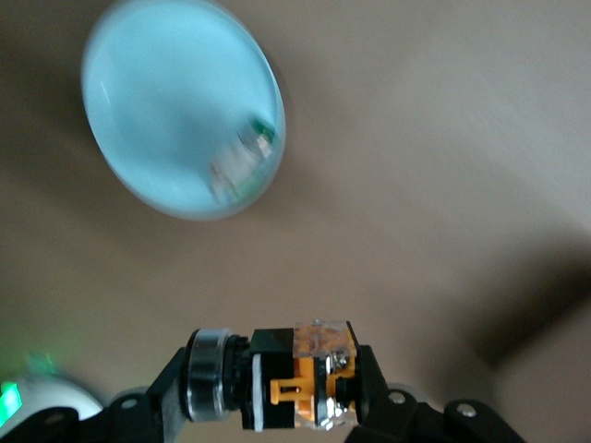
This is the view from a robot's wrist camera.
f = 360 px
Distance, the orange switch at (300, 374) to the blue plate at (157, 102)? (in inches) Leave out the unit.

11.4

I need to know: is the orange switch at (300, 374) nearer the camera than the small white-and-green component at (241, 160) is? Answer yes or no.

yes

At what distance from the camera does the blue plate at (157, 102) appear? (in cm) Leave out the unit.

32.7

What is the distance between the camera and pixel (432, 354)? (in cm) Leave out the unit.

40.2

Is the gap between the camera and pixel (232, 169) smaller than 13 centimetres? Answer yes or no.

no

